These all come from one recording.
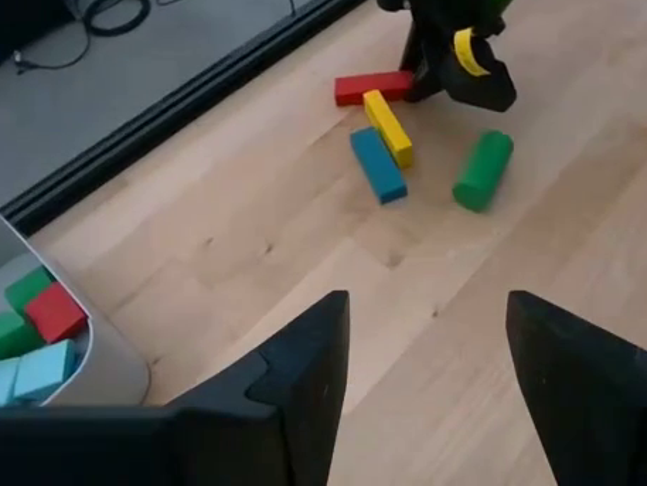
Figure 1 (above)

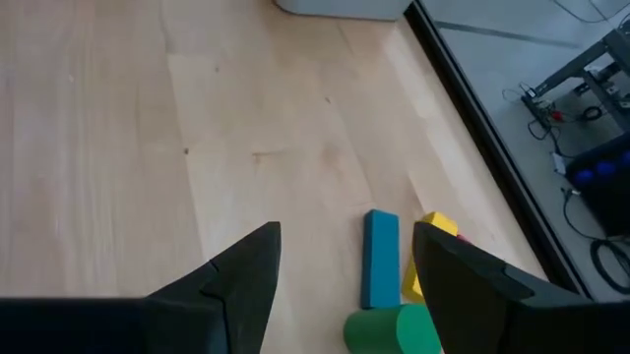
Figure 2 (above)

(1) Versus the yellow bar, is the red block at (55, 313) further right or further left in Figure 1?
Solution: left
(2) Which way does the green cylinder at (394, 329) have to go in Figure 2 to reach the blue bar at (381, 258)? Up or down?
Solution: up
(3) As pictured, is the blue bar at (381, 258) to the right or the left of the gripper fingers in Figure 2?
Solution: right
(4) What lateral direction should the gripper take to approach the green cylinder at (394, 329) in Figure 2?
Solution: right
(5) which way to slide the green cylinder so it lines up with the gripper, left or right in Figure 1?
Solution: left
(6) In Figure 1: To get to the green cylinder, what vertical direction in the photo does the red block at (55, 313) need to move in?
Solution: up
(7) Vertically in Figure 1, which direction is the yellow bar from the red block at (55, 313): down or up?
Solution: up
